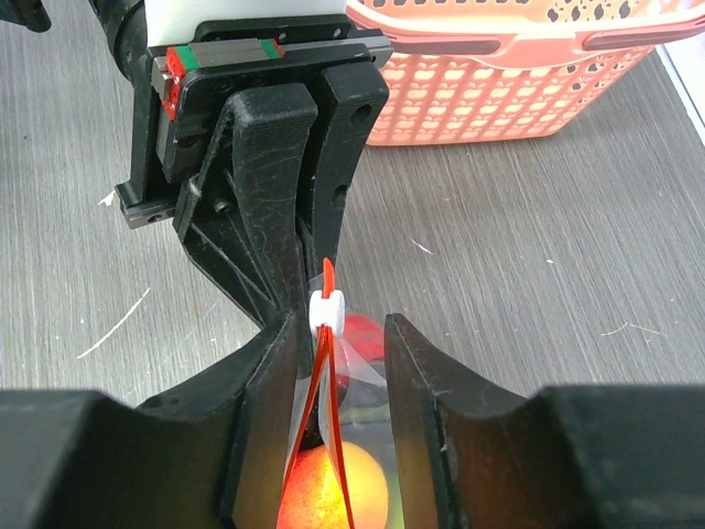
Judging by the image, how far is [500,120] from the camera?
38.3cm

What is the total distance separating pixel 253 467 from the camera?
0.264ft

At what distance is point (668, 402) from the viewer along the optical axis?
1.32 inches

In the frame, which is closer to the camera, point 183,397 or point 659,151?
point 183,397

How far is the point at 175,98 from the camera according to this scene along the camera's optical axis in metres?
0.111

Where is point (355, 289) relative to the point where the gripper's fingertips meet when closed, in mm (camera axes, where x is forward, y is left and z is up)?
(240, -10, 0)

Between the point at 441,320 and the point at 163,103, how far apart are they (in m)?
0.316

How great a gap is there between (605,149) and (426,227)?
0.213m

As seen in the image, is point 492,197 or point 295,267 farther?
point 492,197

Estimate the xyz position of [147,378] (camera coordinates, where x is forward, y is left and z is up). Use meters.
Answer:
(0.359, 0.166, -0.091)

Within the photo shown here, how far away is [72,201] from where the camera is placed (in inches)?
15.60

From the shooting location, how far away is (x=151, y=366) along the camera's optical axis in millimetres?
361

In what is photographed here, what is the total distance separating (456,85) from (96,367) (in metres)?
0.365

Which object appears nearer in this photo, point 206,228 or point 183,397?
point 183,397

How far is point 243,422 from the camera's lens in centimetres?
7.4

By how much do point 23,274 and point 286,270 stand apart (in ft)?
1.126

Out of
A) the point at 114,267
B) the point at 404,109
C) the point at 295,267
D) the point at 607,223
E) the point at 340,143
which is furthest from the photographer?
the point at 607,223

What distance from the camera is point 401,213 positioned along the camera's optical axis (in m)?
0.412

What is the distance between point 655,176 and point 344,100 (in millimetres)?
451

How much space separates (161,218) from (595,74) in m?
0.332

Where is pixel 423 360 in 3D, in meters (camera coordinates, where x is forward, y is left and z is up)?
(0.098, -0.017, -0.021)

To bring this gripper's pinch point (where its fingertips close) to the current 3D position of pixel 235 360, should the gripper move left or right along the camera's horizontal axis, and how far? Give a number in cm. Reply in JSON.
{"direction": "left", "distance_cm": 2.3}

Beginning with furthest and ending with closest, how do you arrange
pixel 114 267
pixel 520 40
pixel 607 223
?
pixel 607 223 > pixel 114 267 > pixel 520 40

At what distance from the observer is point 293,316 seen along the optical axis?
0.142 m

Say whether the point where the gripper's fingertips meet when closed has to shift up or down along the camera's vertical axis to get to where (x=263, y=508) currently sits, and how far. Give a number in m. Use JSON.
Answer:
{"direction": "down", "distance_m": 0.033}

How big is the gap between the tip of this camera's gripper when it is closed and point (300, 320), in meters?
0.023

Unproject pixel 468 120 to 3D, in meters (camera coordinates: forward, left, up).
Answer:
(0.375, -0.106, 0.129)
